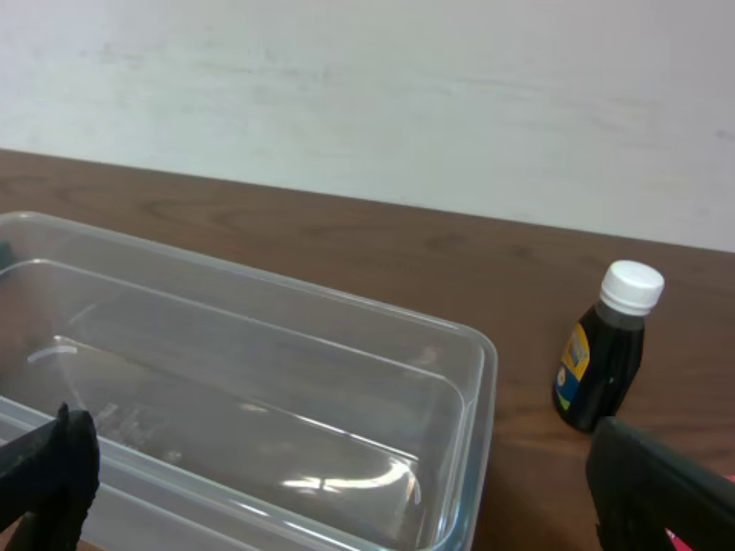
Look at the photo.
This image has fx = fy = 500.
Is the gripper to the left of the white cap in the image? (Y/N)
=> Y
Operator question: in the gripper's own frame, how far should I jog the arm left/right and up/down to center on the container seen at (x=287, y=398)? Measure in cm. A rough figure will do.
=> left by 4 / down by 13
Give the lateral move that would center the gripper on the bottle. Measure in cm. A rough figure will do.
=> right by 15
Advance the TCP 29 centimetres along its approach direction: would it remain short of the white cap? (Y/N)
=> N
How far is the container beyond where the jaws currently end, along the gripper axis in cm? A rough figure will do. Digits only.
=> 18
